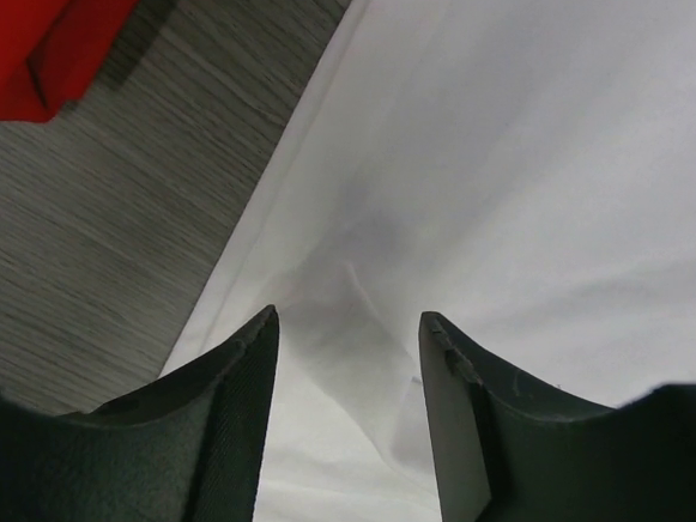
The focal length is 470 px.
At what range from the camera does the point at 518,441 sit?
0.058m

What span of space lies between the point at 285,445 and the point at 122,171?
0.410 feet

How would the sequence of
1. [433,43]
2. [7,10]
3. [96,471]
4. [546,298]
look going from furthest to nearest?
[546,298] → [433,43] → [7,10] → [96,471]

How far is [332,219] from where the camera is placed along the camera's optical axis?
0.161 m

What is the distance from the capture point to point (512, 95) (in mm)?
150

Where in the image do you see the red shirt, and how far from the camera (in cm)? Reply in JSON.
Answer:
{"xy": [38, 32], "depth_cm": 9.7}

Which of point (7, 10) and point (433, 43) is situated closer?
point (7, 10)

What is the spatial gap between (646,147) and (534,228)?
0.048m

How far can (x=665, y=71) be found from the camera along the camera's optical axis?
153 mm

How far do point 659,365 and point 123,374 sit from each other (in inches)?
8.98

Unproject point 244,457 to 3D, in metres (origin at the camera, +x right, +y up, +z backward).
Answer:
(-0.021, -0.041, -0.098)

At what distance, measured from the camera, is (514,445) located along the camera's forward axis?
2.35 inches

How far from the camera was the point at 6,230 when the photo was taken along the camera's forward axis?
0.149 metres

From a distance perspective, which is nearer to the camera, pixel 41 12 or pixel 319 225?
pixel 41 12

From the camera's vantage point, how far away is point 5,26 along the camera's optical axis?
0.314 ft

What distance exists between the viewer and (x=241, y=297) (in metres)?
0.169

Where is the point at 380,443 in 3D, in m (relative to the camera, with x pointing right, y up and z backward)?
(0.014, -0.079, -0.203)

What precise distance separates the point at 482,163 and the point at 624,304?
0.304 feet

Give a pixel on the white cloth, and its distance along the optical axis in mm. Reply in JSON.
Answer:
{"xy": [518, 152], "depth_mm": 159}
